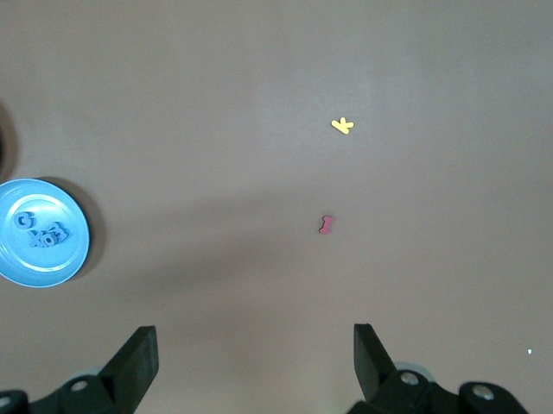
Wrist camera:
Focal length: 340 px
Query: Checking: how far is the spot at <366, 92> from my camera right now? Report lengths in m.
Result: 0.564
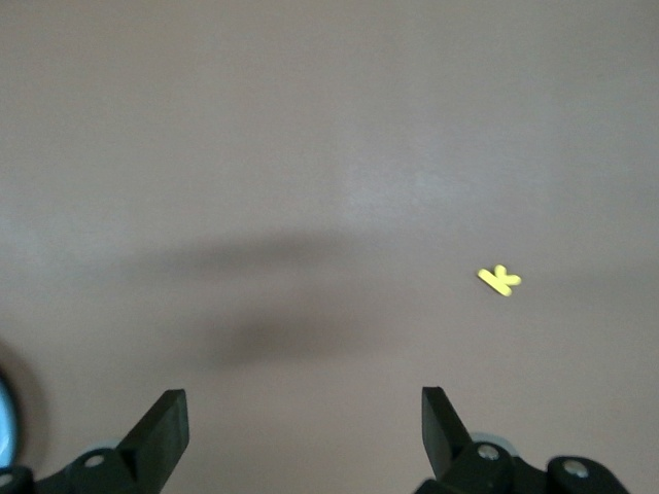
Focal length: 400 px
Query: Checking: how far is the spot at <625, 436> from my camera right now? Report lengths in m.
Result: 0.375
